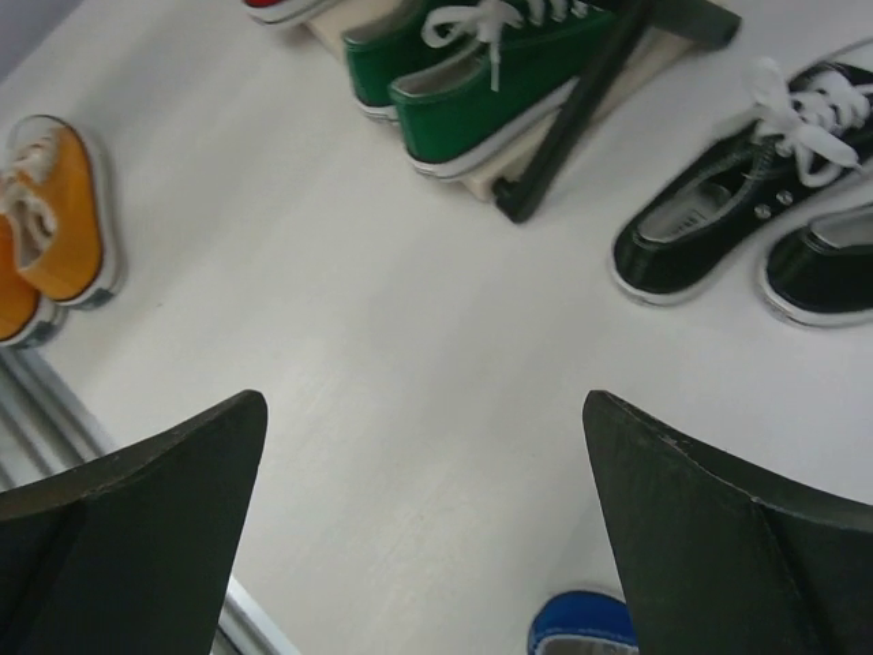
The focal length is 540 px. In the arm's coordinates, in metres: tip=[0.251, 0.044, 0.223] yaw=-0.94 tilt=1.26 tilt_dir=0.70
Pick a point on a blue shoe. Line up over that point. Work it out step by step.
Blue shoe: at (580, 621)
Spot straight below the gripper: (497, 485)
Error right in the image: about 0.043 m
Error up in the image: about -0.071 m
Image right, in the arm's axes = (cos(yaw), sin(yaw)) = (cos(-0.94), sin(-0.94)) = (0.590, -0.808)
Image up, in the arm's axes = (-sin(yaw), cos(yaw)) = (0.808, 0.590)
Move = error right * image right + error up * image up = 0.043 * (0.590, -0.808) + (-0.071) * (0.808, 0.590) = (-0.032, -0.077) m
New position = tip + move = (0.251, 0.044) + (-0.032, -0.077) = (0.219, -0.033) m
Length of the move = sqrt((-0.032)^2 + (-0.077)^2) = 0.083 m
Lined up before the move (within 0.02 m)? 0.083 >= 0.02, so no
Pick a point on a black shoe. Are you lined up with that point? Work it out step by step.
Black shoe: at (816, 272)
Spot straight below the gripper: (497, 485)
Error right in the image: about 0.191 m
Error up in the image: about 0.107 m
Image right, in the arm's axes = (cos(yaw), sin(yaw)) = (cos(-0.94), sin(-0.94)) = (0.590, -0.808)
Image up, in the arm's axes = (-sin(yaw), cos(yaw)) = (0.808, 0.590)
Move = error right * image right + error up * image up = 0.191 * (0.590, -0.808) + 0.107 * (0.808, 0.590) = (0.199, -0.091) m
New position = tip + move = (0.251, 0.044) + (0.199, -0.091) = (0.450, -0.047) m
Length of the move = sqrt(0.199^2 + (-0.091)^2) = 0.219 m
Lined up (within 0.02 m)? 0.219 >= 0.02, so no
